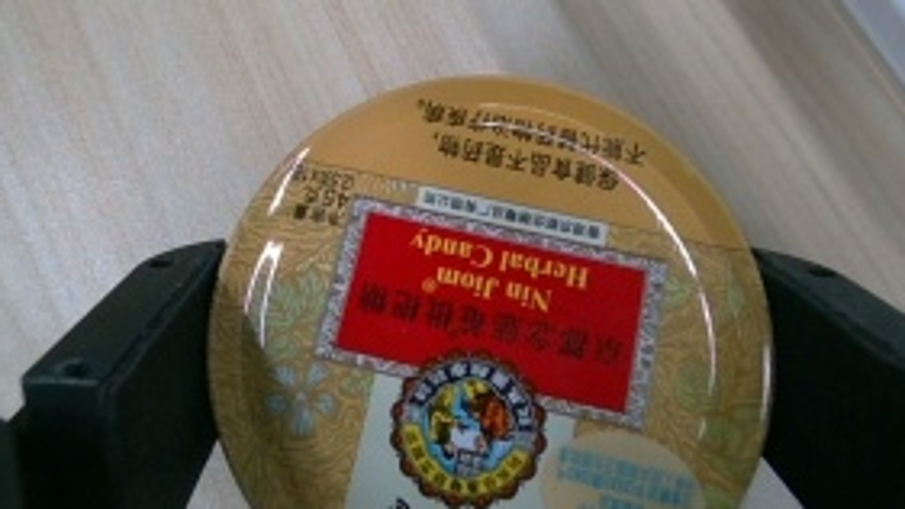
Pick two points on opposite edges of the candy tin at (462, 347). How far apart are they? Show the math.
True span ~ 6.3 cm
Opposite edges: (210, 347), (768, 347)
Span in pixels = 768 - 210 = 558 px
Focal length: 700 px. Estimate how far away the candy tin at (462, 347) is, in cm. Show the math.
Depth = focal length * true span / span in pixels = 700 * 6.3 / 558 = 7.9 cm
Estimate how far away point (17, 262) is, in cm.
12.2
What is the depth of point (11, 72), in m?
0.132
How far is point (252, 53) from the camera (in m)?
0.131
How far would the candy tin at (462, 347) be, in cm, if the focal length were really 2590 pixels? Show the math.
Depth = focal length * true span / span in pixels = 2590 * 6.3 / 558 = 29.2 cm
